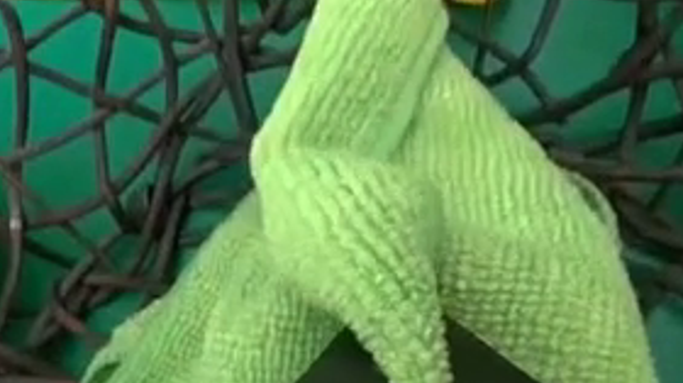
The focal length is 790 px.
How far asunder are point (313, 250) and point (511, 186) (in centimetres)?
3.8

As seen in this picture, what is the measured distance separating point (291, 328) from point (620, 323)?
0.047 m

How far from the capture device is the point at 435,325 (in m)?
0.088

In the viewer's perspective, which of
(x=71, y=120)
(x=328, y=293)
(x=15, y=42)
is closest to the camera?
(x=328, y=293)

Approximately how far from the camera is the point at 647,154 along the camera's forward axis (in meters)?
0.212

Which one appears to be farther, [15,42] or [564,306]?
[15,42]

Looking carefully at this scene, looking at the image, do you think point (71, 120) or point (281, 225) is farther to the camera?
point (71, 120)

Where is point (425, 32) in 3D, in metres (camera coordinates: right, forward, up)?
(0.013, 0.124, 0.025)

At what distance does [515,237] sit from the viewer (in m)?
0.110

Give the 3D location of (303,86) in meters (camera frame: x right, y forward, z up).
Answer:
(-0.005, 0.112, 0.015)

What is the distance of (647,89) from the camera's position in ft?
0.694

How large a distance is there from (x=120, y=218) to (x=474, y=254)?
0.126 m

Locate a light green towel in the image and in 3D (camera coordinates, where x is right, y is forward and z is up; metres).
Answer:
(428, 230), at (0.010, 0.097, -0.005)

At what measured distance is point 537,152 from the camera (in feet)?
0.401

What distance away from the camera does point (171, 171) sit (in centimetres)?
21.1

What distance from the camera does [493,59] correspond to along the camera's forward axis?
22.7 cm

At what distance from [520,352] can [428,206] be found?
0.077 ft

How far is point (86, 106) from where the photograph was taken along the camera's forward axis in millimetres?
232
